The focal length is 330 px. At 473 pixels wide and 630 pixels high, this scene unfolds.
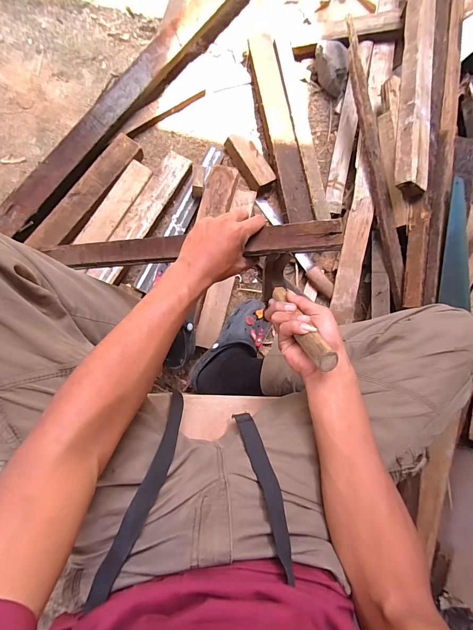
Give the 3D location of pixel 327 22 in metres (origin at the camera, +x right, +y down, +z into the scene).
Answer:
(0.245, -0.793, 0.888)

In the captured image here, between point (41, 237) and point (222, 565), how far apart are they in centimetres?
71.8

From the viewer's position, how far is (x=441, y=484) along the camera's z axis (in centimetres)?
65.7

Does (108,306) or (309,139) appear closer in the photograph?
(108,306)

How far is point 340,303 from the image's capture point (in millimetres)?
792

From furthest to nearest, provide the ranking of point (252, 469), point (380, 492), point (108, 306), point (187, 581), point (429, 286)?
point (429, 286), point (108, 306), point (252, 469), point (380, 492), point (187, 581)

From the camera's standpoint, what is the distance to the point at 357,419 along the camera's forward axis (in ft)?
1.274

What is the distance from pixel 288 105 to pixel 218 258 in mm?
634

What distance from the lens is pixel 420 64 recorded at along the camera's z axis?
0.741 metres

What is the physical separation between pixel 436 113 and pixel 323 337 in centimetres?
70.8

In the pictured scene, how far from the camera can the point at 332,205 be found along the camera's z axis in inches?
33.52

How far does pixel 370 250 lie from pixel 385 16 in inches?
24.09

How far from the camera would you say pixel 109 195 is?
76.2cm

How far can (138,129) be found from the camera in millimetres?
815

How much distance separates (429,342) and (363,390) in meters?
0.122

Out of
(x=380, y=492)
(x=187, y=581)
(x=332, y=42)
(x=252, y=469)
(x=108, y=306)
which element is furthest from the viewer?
(x=332, y=42)

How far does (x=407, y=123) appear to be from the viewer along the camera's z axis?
72.2 centimetres

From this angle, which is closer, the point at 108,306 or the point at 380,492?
the point at 380,492

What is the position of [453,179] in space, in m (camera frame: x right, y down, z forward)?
(0.468, -0.292, 0.708)

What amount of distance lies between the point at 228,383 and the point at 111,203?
0.494 meters

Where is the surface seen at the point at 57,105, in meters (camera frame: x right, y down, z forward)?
(-0.440, -0.515, 0.809)

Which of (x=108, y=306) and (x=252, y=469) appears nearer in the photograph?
(x=252, y=469)

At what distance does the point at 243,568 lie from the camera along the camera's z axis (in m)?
0.318
